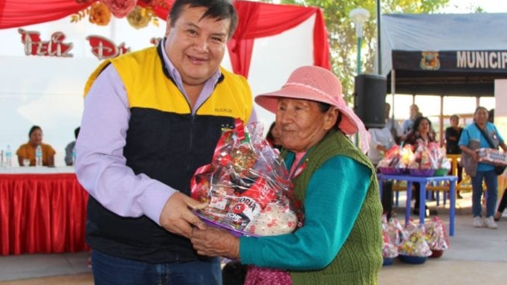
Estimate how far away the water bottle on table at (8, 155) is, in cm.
643.0
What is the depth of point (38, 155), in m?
6.705
